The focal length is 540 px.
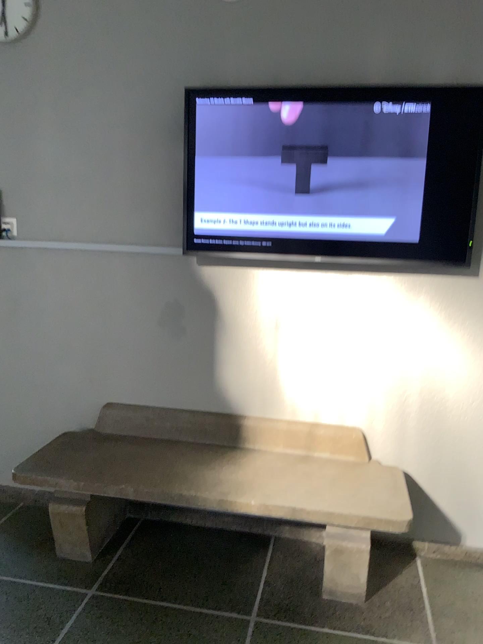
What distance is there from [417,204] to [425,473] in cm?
125

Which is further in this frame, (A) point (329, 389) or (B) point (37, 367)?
(B) point (37, 367)

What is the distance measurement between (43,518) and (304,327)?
65.3 inches

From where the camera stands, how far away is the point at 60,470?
237 cm

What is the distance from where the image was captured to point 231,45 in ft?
7.84

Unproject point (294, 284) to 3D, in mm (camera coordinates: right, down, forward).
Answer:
(243, -168, 2531)

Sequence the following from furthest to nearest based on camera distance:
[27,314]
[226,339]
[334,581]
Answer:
[27,314], [226,339], [334,581]

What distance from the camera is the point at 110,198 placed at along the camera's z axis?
262cm

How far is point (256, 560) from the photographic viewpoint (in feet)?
8.14

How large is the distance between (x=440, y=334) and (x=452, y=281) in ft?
0.79

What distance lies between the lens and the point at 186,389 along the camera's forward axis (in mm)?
2723

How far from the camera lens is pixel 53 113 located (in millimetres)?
2600

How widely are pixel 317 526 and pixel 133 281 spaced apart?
1410 mm

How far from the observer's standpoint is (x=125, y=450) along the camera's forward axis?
2.57 meters

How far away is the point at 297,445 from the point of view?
2.59m

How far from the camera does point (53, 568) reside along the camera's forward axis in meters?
2.41

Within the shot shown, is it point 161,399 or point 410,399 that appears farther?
point 161,399

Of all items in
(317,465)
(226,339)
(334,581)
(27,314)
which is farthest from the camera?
(27,314)

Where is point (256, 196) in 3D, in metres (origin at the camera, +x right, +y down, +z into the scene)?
(0.06, -0.55, 2.40)

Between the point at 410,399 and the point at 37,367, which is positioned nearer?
the point at 410,399

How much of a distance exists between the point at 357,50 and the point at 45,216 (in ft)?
5.44

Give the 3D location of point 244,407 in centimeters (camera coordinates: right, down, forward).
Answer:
(1, 43, 268)

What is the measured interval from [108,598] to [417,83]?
8.20ft
